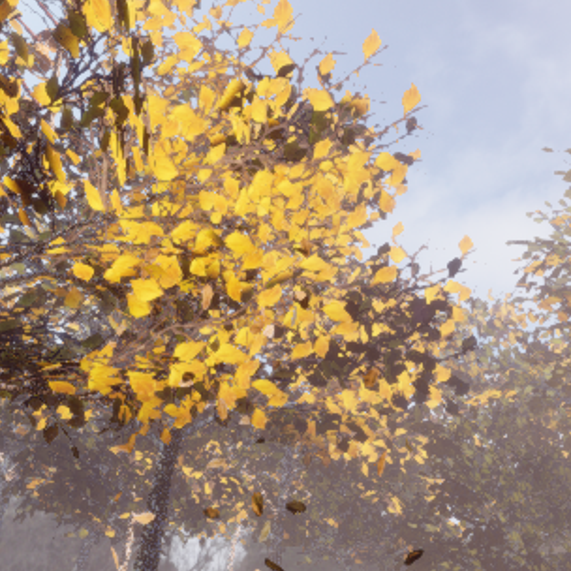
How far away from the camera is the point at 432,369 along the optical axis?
25.7 m

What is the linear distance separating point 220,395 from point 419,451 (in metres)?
48.1

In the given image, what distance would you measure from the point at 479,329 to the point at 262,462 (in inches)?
1092

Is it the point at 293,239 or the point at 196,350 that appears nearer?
the point at 196,350

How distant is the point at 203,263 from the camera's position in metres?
10.5

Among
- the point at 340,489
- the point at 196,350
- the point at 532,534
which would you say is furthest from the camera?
the point at 340,489

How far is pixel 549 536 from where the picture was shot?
40.0 meters

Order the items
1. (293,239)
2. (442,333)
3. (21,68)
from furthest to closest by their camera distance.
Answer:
1. (442,333)
2. (21,68)
3. (293,239)

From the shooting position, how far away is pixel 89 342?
570 inches

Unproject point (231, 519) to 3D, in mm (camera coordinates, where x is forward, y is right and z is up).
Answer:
(50108, -3976, -17755)

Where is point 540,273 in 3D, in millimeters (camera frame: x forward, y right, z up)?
(51597, 22252, 1316)

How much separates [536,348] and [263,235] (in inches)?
2209

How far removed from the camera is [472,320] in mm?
73263

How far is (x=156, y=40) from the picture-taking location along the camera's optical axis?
12.3 metres

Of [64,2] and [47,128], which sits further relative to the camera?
[64,2]

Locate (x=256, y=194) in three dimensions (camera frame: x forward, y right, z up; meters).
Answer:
(8.18, -0.38, 1.29)

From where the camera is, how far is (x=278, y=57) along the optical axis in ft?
39.9

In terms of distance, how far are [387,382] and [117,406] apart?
54.5 ft

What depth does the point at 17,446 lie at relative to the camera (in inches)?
2612

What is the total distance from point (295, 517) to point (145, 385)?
42.6 metres

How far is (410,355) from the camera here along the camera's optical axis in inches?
1034

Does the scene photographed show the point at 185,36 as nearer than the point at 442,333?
Yes

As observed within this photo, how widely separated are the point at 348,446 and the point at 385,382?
5.19 m
